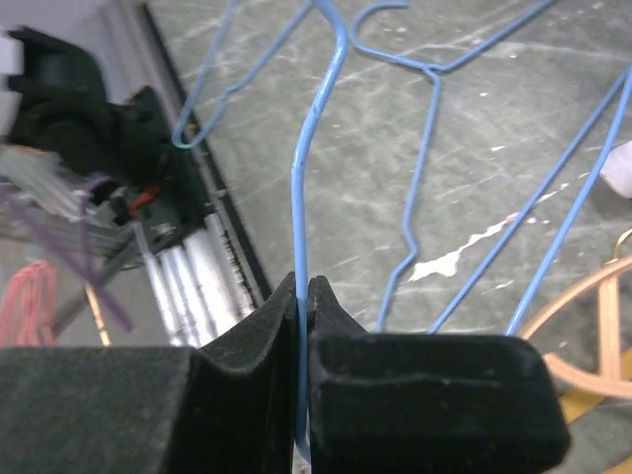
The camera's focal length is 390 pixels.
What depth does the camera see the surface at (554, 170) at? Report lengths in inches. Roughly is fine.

10 inches, roughly.

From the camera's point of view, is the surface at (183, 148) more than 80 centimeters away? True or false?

False

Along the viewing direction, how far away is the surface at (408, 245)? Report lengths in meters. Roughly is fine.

About 0.29 meters from the camera.

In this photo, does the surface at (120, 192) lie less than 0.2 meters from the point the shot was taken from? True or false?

False

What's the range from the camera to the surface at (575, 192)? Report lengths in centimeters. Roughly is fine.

Looks like 26 centimeters.

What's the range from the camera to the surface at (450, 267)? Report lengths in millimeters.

That's 276 millimeters.

